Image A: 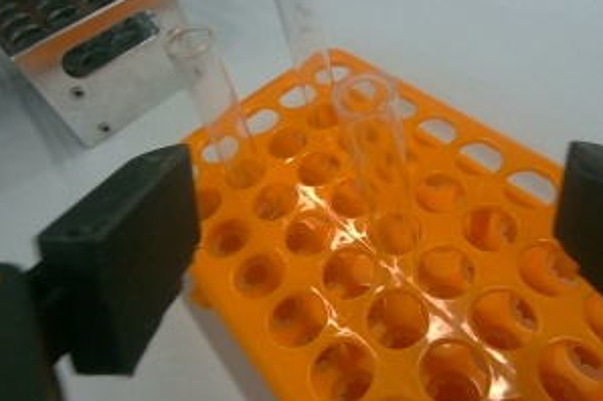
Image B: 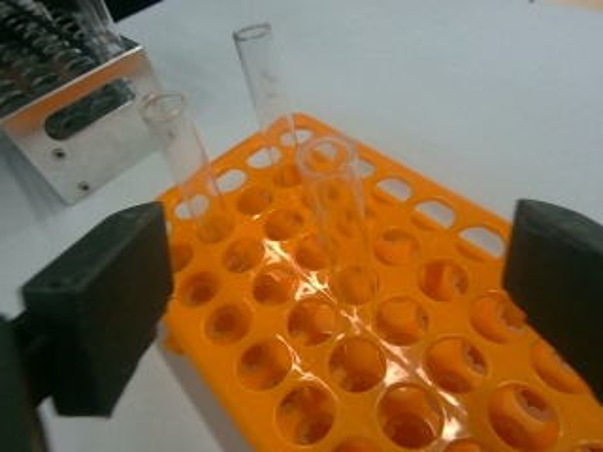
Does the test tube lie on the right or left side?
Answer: Left
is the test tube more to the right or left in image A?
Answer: Left
